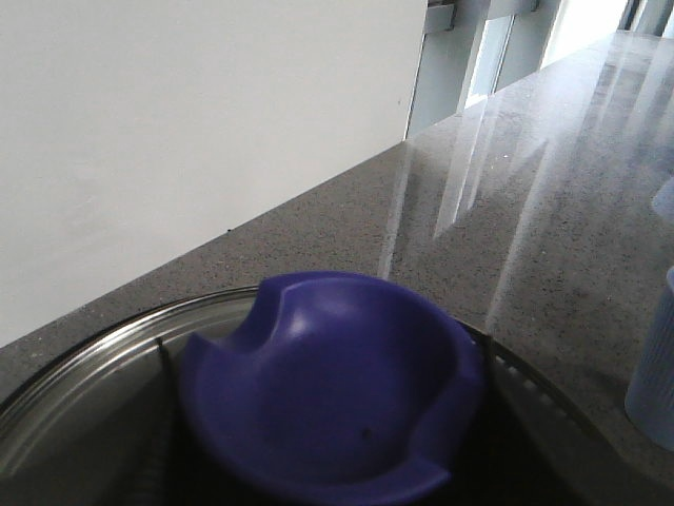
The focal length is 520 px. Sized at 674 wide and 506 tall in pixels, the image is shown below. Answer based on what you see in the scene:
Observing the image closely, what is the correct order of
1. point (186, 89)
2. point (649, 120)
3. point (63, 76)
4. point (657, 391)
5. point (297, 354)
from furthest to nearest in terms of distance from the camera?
point (649, 120) > point (186, 89) > point (657, 391) > point (63, 76) > point (297, 354)

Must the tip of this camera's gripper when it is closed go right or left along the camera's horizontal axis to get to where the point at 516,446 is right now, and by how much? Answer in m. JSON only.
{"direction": "right", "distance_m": 0.033}

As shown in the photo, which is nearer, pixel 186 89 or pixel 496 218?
pixel 186 89

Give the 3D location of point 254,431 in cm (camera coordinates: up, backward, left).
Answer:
(-3.5, -9.2, 1.5)

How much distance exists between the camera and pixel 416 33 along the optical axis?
0.640 m

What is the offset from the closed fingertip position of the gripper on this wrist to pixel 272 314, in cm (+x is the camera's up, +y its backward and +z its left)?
(1.5, 0.5, 1.4)

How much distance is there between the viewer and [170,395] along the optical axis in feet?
0.328

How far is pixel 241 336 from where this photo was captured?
0.109 meters

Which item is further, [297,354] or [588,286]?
[588,286]

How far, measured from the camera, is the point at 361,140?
63.8 cm

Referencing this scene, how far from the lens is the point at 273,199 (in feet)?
1.751

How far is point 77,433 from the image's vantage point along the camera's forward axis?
75 millimetres

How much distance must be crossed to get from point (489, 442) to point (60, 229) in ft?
1.068

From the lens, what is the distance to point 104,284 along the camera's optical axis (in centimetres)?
39.8

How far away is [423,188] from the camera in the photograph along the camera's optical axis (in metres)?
0.620

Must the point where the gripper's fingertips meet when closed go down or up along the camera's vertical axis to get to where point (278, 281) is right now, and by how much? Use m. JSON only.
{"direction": "up", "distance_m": 0.022}

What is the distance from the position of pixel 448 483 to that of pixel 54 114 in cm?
31.5

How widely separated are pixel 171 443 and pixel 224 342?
2.2 cm

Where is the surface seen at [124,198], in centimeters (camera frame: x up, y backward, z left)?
(2.4, -38.0, 15.5)

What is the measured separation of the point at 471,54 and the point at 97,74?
4.260 ft

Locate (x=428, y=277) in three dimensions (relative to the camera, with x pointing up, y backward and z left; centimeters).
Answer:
(-4.1, -46.9, -8.2)

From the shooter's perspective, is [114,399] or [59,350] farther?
[59,350]

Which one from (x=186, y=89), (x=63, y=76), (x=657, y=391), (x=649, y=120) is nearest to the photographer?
(x=63, y=76)

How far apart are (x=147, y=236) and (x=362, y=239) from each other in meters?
0.200

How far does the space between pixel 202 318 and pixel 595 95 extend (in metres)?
1.081

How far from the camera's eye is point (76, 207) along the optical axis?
35.1 cm

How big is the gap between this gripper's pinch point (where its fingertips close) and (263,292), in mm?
25
